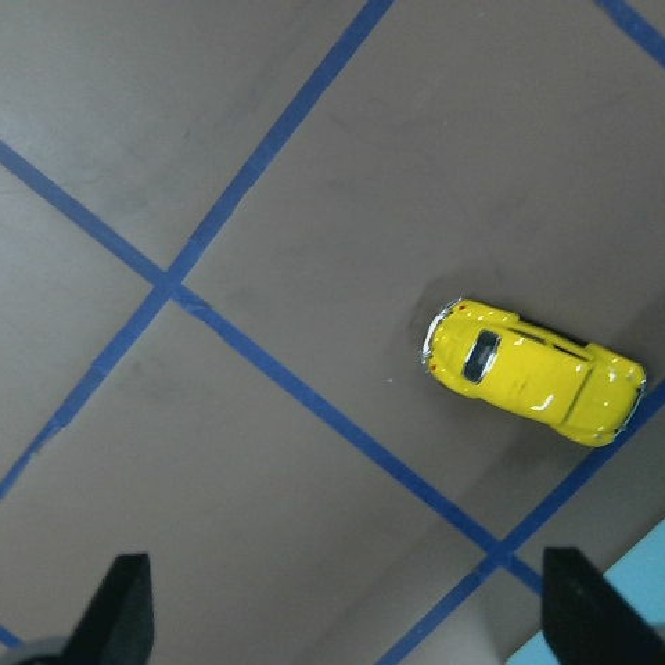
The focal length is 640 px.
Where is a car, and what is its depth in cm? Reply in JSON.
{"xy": [484, 352], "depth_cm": 30.8}
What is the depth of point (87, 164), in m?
0.333
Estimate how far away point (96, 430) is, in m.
0.364
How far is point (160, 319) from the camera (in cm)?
34.8
